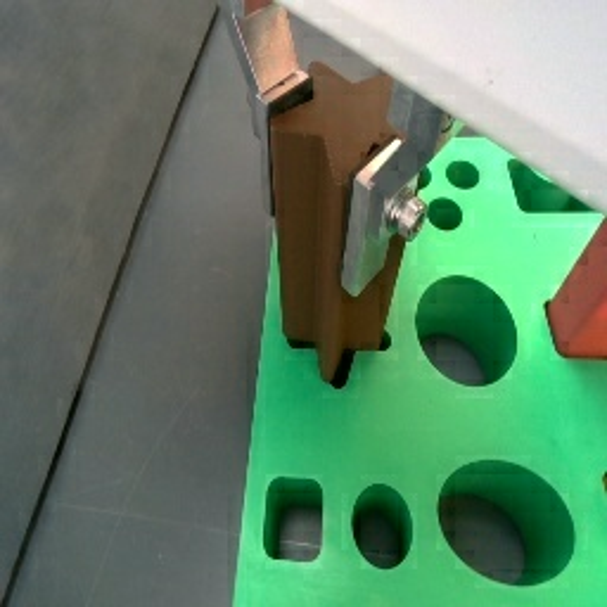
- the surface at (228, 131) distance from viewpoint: 0.373 m
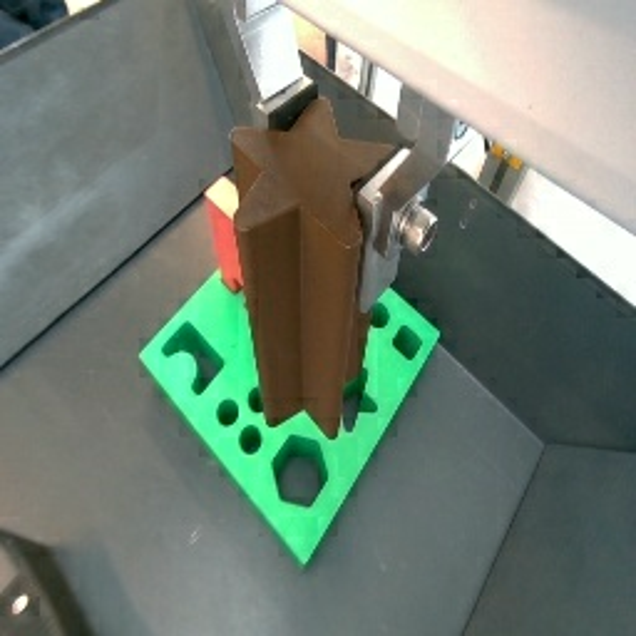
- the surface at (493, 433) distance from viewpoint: 0.436 m
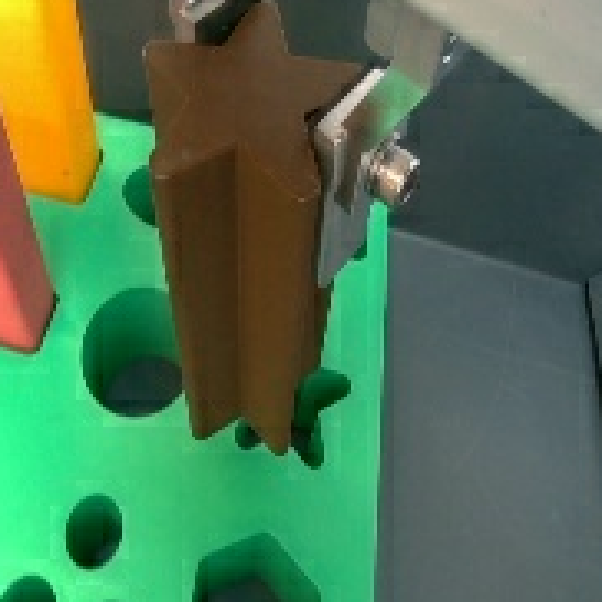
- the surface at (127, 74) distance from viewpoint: 0.328 m
